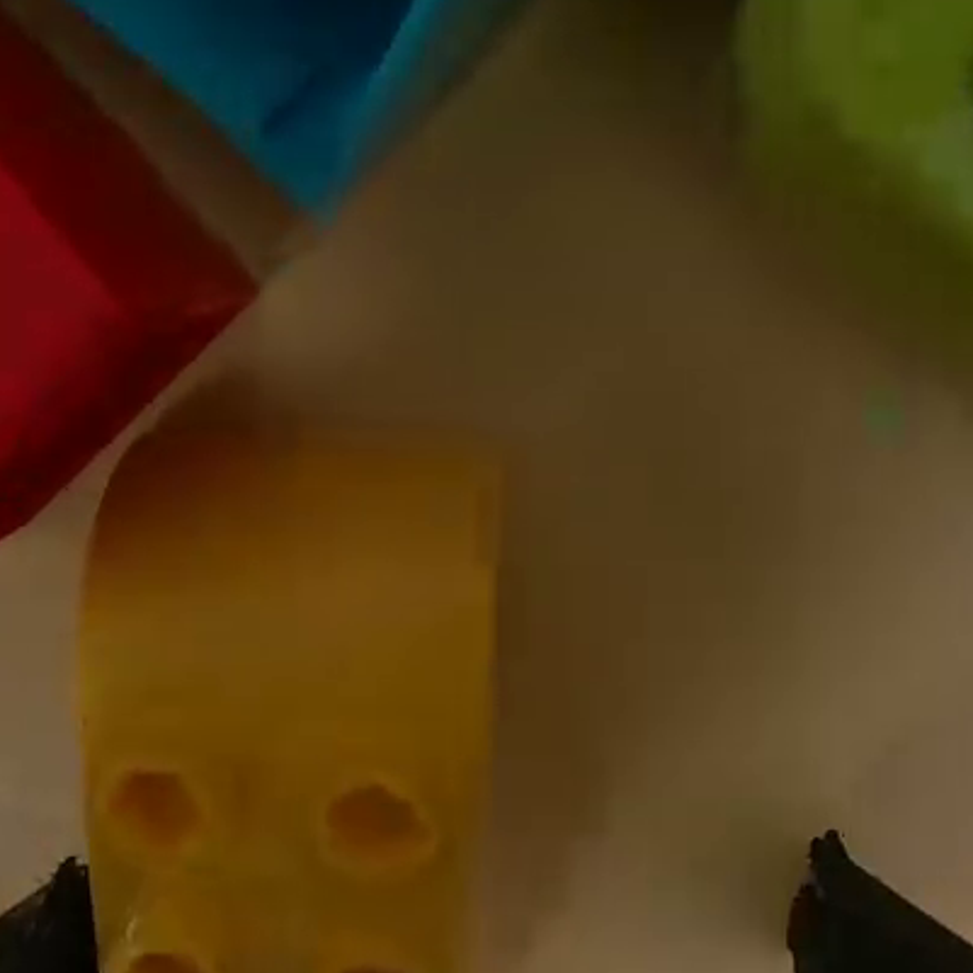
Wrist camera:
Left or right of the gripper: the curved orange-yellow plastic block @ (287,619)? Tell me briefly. Left, as far as I can tell.
